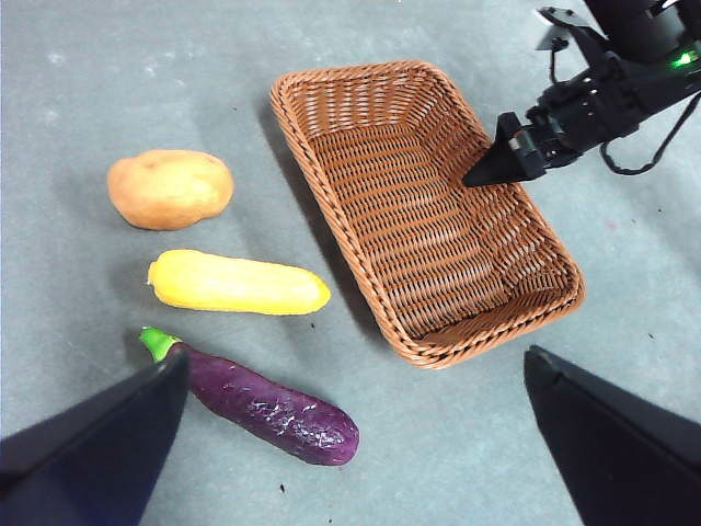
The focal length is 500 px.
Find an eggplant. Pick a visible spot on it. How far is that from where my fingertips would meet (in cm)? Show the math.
Where the fingertips would meet: pixel (358, 364), depth ≈ 13.3 cm
Eggplant: pixel (264, 400), depth ≈ 33.2 cm
Ahead = object depth - fingertip depth = 33.2 - 13.3 = 19.9 cm
Right of the fingertips ≈ -6.3 cm
Down from the fingertips ≈ 6.4 cm
Distance = √(ahead² + right² + down²) = √(19.9² + (-6.3)² + 6.4²) = 21.8 cm
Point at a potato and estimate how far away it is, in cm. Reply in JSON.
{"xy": [170, 190], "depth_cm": 37.6}
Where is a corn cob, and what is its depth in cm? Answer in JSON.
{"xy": [238, 283], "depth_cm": 36.8}
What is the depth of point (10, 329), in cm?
34.6
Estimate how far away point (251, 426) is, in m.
0.33
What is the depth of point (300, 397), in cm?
34.1
